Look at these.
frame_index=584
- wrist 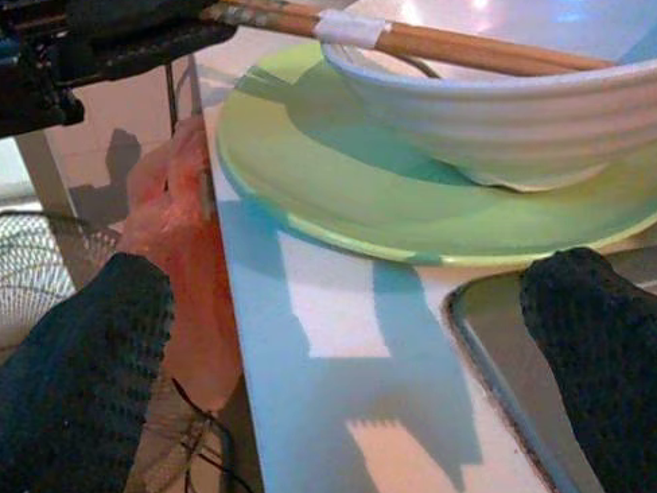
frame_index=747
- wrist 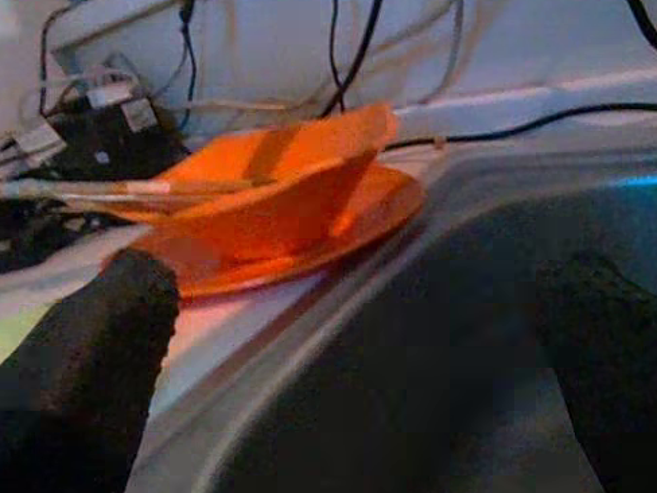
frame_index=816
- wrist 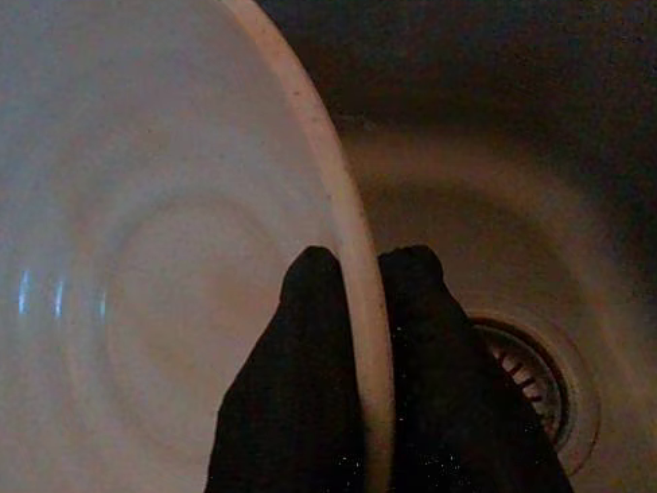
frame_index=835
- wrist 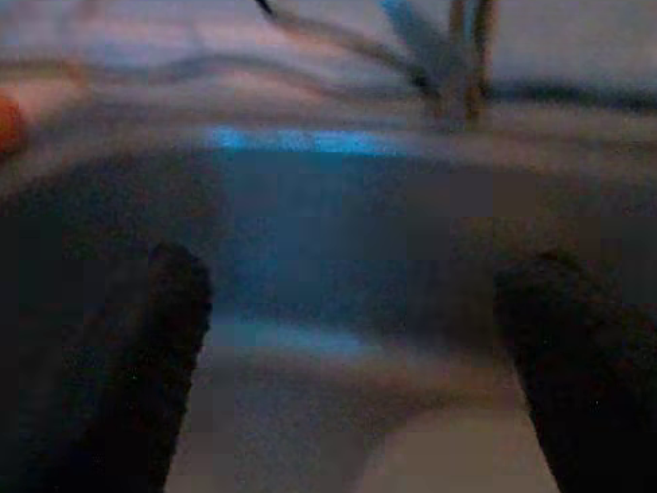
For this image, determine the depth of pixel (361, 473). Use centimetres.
32.7
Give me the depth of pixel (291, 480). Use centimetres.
32.2
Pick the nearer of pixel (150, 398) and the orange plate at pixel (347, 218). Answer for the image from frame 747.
pixel (150, 398)
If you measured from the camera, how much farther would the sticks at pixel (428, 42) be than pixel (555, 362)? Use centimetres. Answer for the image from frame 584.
9.9
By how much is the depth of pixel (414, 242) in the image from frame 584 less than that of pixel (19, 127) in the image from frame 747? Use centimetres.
54.8
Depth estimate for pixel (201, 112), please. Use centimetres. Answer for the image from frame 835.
33.8
